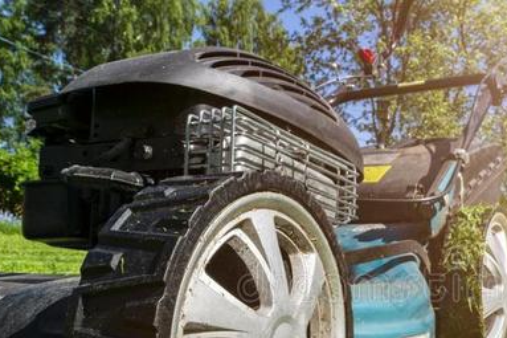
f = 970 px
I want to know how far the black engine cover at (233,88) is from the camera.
about 0.70 meters
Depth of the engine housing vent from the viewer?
about 0.76 meters
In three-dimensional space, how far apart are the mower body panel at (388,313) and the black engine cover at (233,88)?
about 0.25 meters
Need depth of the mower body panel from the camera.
about 0.84 meters
